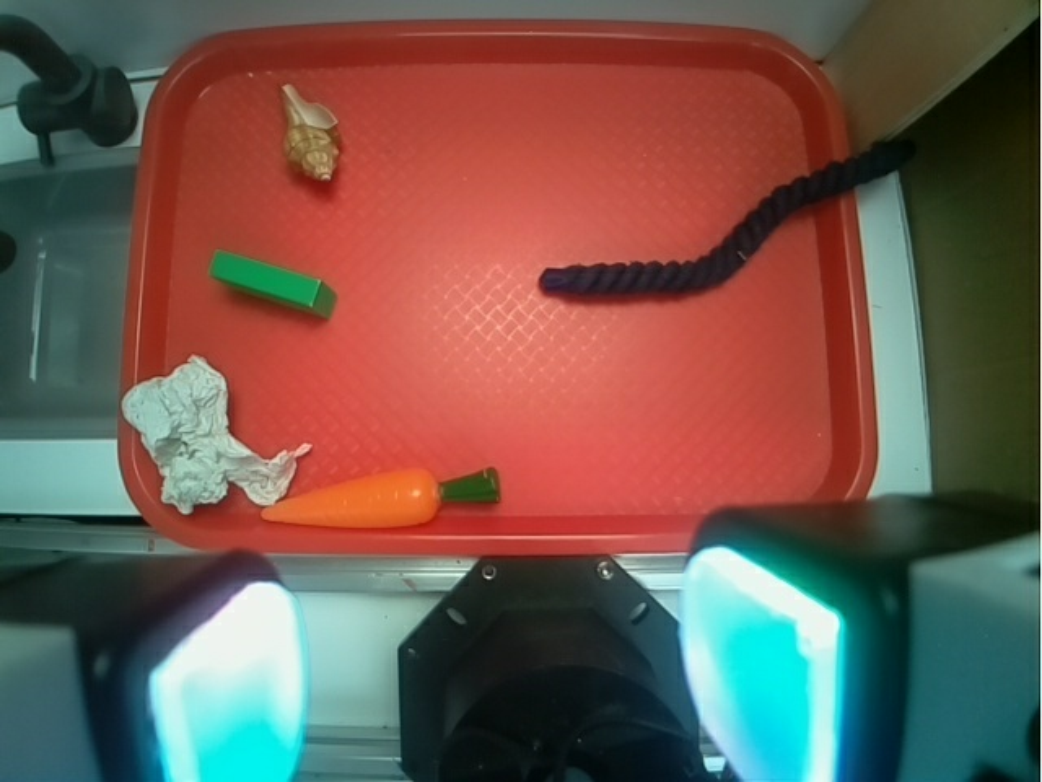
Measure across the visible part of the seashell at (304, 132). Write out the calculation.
True span ≈ 2.6 cm
Opposite edges: (287, 134), (336, 130)
Span in pixels = √((336 - 287)² + (134 - 130)²) = 49 px
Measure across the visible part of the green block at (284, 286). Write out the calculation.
True span ≈ 6.6 cm
Opposite edges: (210, 264), (334, 302)
Span in pixels = √((334 - 210)² + (302 - 264)²) = 130 px
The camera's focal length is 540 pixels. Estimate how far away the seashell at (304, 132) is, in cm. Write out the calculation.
Distance from the camera = focal length × true span / span in pixels = 540 × 2.6 / 49 = 28.7 cm
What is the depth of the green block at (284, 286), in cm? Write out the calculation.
Distance from the camera = focal length × true span / span in pixels = 540 × 6.6 / 130 = 27.4 cm
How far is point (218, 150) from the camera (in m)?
0.30
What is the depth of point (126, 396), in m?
0.26
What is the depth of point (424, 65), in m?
0.31
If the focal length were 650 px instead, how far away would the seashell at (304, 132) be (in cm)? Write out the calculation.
Distance from the camera = focal length × true span / span in pixels = 650 × 2.6 / 49 = 34.5 cm
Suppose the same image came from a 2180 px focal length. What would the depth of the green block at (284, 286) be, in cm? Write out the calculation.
Distance from the camera = focal length × true span / span in pixels = 2180 × 6.6 / 130 = 110.7 cm
